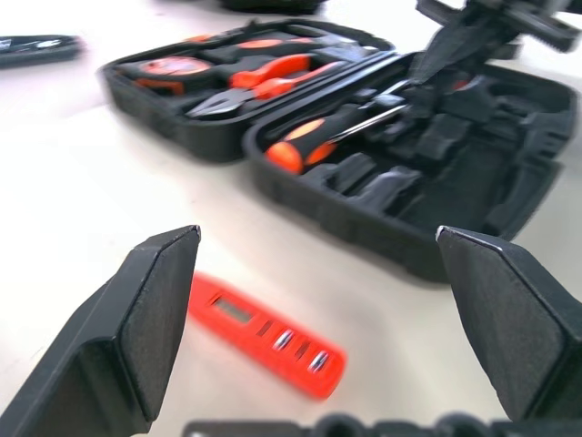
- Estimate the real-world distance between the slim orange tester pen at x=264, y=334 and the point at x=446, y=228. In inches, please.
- 2.7 inches
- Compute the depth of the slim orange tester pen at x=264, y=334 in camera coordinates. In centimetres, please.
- 12.6 centimetres
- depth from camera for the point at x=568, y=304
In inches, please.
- 2.4 inches
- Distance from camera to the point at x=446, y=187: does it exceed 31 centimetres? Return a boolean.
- False
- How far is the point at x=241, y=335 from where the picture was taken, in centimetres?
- 12.7 centimetres
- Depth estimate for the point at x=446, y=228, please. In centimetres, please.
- 10.1 centimetres
